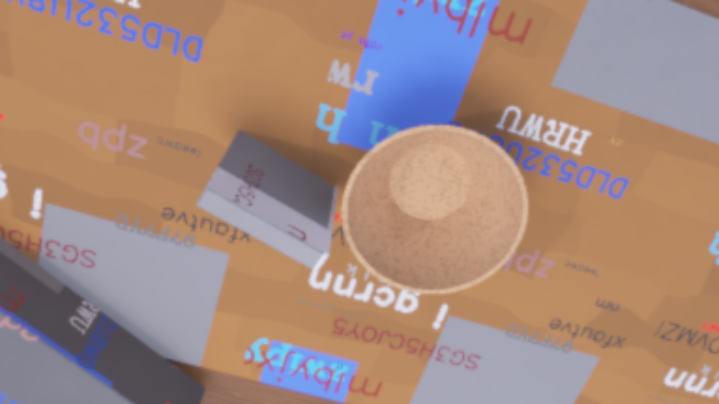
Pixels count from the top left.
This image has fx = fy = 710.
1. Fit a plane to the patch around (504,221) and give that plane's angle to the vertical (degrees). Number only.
25
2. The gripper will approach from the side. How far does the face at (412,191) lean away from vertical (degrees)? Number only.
90
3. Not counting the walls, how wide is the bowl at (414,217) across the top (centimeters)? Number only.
7.9
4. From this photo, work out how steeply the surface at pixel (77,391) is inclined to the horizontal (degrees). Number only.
0
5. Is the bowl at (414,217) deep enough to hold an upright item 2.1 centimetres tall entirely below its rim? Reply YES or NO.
YES.
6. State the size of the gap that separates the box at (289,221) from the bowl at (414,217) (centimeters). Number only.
0.4
